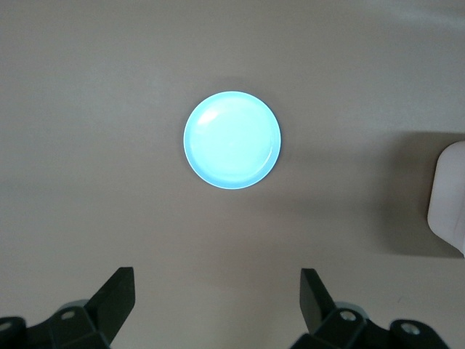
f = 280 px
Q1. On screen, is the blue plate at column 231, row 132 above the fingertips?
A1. Yes.

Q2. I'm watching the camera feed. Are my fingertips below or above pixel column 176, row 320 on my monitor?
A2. Above.

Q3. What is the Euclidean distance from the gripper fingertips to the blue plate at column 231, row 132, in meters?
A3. 0.412 meters.

